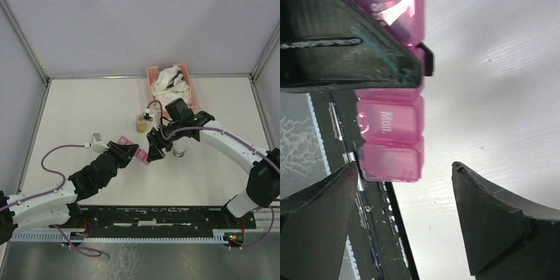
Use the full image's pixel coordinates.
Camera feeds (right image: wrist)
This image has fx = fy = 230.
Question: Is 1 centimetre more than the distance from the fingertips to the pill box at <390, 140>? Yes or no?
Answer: No.

